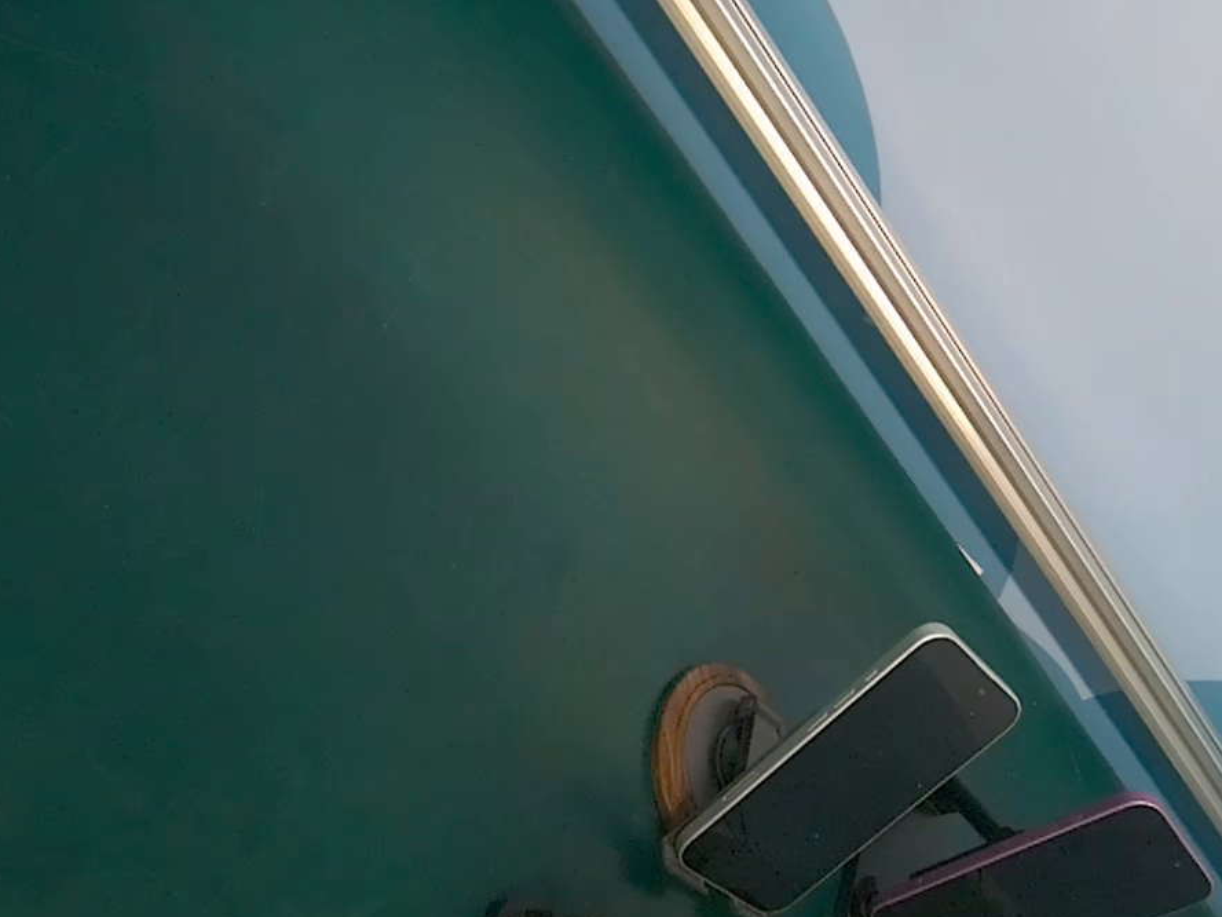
Swinging the camera to the left, is the phone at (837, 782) lost from view later or earlier than the middle of the current shot?
[1] earlier
[2] later
1
Suppose the right side of the image were blacked out. Would the phone be hidden?
[1] no
[2] yes
2
